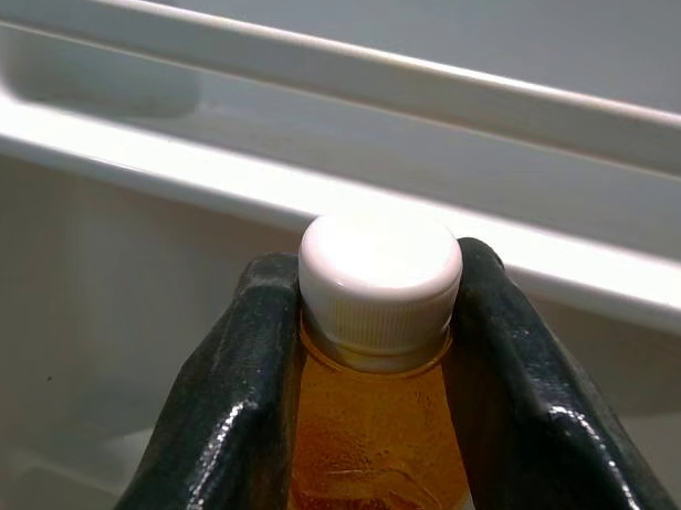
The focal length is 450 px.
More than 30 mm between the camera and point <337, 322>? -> yes
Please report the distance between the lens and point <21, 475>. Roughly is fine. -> 267 mm
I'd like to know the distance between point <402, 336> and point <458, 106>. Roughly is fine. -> 70 mm
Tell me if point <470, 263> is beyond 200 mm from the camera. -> no
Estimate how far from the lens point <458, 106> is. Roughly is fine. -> 114 mm
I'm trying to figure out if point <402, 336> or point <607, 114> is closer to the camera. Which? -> point <402, 336>
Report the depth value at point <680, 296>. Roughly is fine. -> 124 mm
